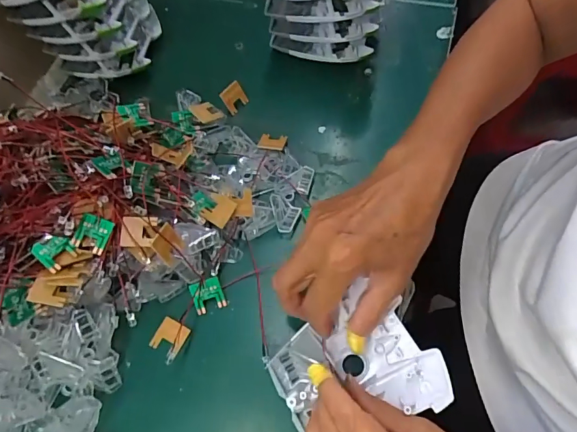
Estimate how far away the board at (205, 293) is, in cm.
34.5
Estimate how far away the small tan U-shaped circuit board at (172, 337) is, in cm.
33.7
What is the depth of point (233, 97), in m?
0.430
